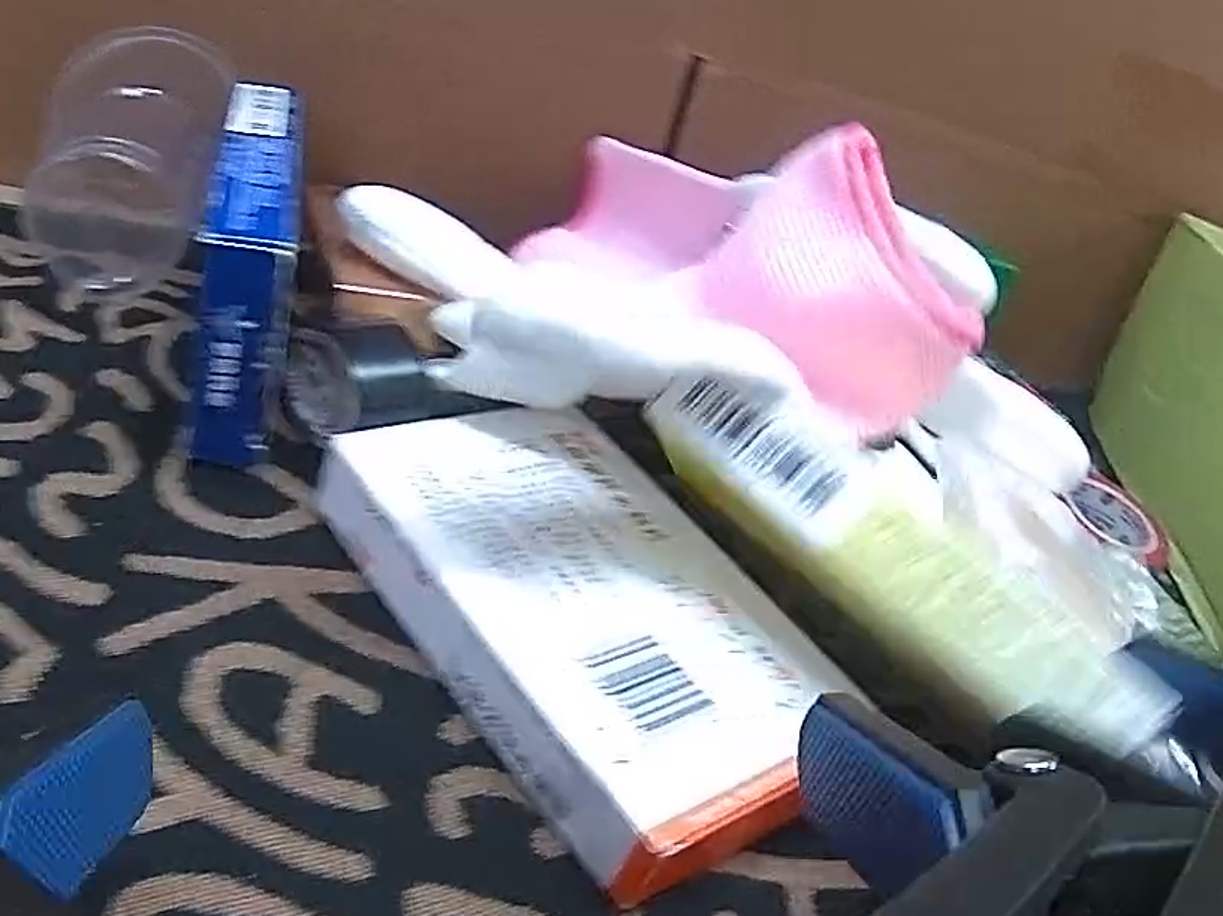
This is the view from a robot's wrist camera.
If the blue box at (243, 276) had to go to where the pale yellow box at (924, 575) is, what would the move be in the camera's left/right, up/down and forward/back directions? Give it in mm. 134mm right, 60mm down, 26mm back
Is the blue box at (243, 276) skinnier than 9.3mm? No
